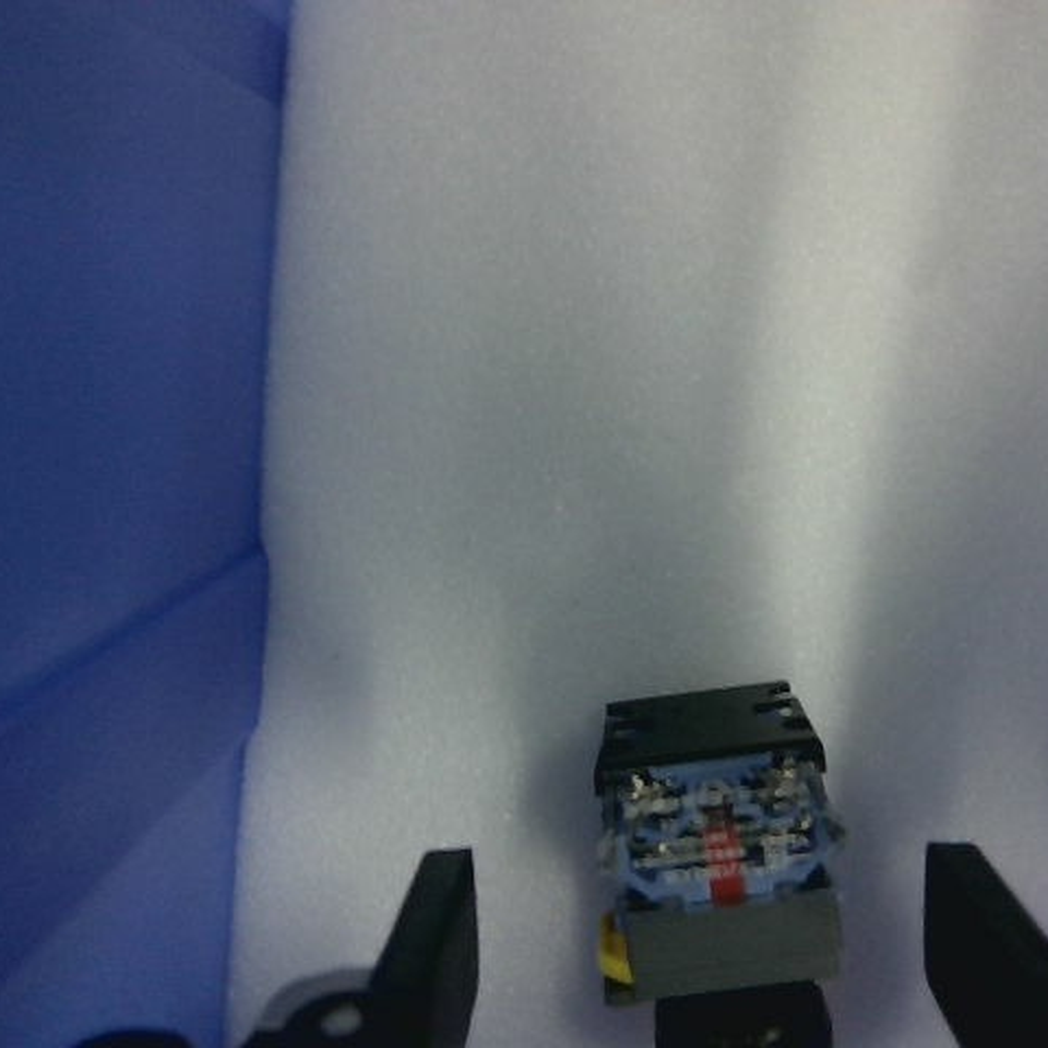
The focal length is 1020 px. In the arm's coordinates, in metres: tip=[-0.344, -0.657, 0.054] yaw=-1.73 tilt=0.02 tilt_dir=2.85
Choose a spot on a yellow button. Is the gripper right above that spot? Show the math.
Yellow button: pixel (614, 953)
Going straight down, the gripper lands at: (697, 889)
Offset right in the picture ≈ -0.014 m
Offset up in the picture ≈ -0.010 m
Picture right, in the arm's axes = (cos(yaw), sin(yaw)) = (cos(-1.73), sin(-1.73)) = (-0.159, -0.987)
Picture up, in the arm's axes = (-sin(yaw), cos(yaw)) = (0.987, -0.159)
Move = offset right · picture right + offset up · picture up = -0.014 · (-0.159, -0.987) + (-0.010) · (0.987, -0.159) = (-0.008, 0.015) m
Target = tip + move = (-0.344, -0.657) + (-0.008, 0.015) = (-0.352, -0.642) m
Distance to move = √((-0.008)² + 0.015²) = 0.017 m
Lined up (within 0.02 m)? 0.017 < 0.02, so yes
